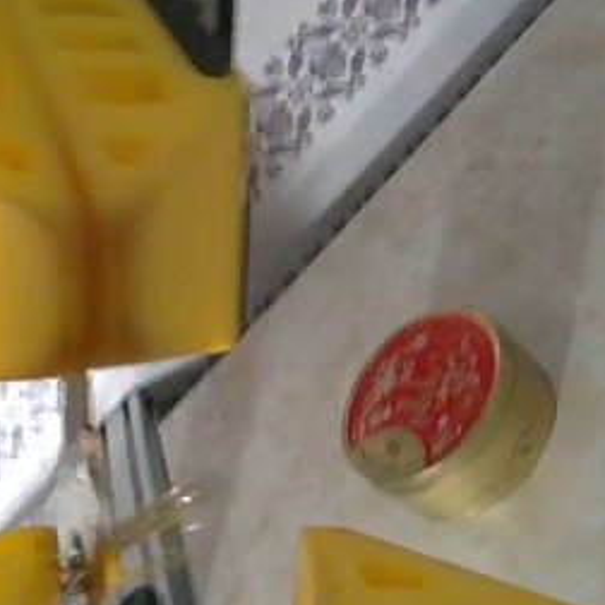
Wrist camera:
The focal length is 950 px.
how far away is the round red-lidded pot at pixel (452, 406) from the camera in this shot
The depth is 43.3 cm.
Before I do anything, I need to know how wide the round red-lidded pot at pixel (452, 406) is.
9.2 cm wide.
